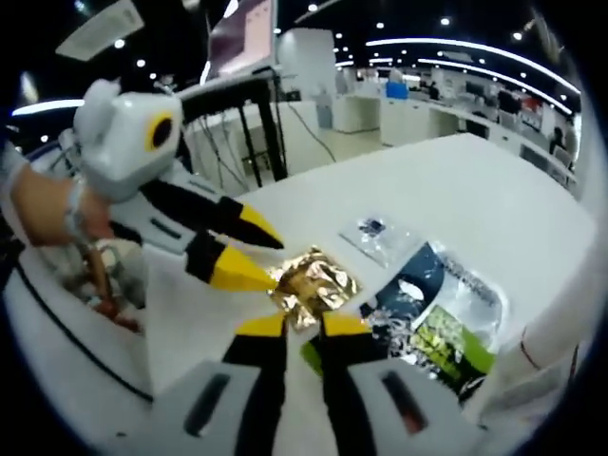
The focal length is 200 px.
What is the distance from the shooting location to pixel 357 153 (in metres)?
2.29

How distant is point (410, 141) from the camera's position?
2.09m

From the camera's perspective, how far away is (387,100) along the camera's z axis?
6.809ft

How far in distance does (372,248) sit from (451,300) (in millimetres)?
93

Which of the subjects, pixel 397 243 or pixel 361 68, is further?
pixel 361 68

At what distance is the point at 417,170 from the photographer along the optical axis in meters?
0.31

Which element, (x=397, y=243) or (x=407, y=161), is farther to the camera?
(x=407, y=161)

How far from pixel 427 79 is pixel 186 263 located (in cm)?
559.1

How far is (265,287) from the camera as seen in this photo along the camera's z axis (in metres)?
0.14

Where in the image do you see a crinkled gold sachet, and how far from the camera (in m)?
[313,285], 0.161 m

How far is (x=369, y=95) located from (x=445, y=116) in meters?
1.21

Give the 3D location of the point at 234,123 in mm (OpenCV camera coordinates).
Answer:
(-556, -819, 1356)

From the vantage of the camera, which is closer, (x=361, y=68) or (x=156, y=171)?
(x=156, y=171)

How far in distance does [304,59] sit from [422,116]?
2.62m

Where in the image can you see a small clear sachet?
(375,234)

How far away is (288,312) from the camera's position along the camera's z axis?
144 mm

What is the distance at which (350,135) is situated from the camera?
2995 millimetres

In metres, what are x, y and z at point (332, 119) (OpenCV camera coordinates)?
(0.509, -1.969, 3.262)

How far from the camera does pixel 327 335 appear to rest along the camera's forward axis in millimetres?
84
